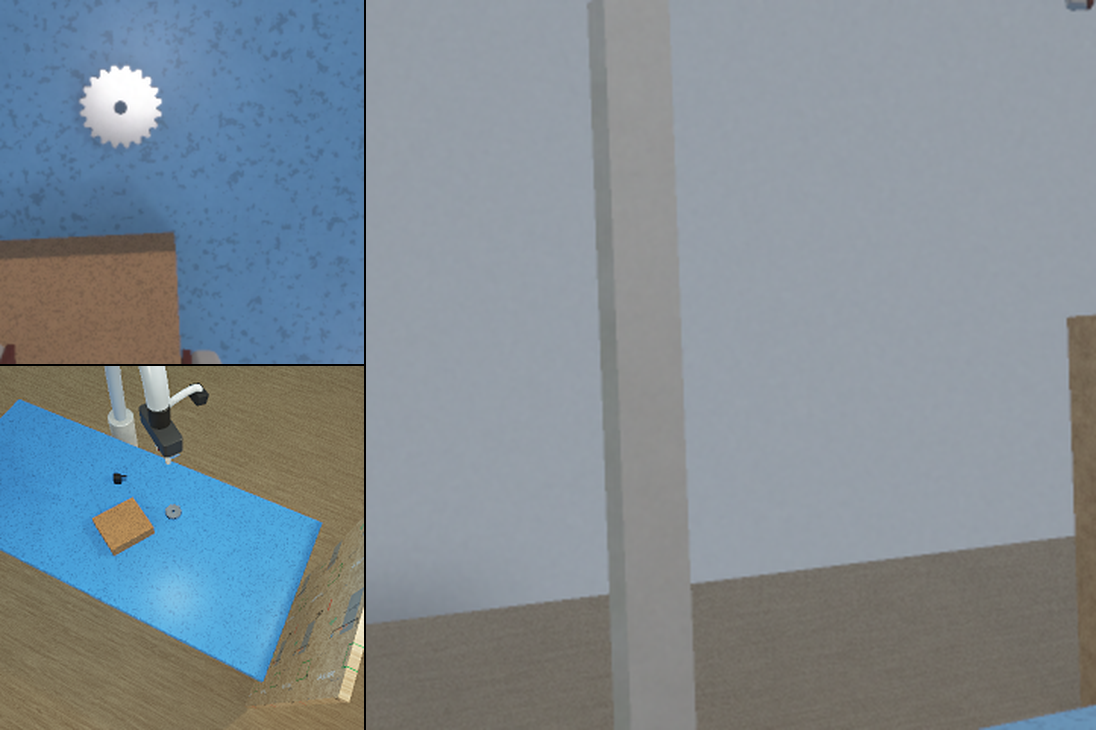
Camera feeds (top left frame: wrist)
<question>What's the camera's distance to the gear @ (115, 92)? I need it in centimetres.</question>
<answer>About 41.9 cm from the camera.</answer>
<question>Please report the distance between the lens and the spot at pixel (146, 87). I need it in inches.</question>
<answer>16.5 in, roughly.</answer>
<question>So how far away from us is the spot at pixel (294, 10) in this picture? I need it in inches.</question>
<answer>Maybe 16.7 in.</answer>
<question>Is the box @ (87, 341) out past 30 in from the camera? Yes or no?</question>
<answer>no</answer>
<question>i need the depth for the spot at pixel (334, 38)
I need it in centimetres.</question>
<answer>I'd estimate 42.8 cm.</answer>
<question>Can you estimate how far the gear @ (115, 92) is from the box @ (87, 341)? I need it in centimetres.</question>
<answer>I'd say 15.9 cm.</answer>
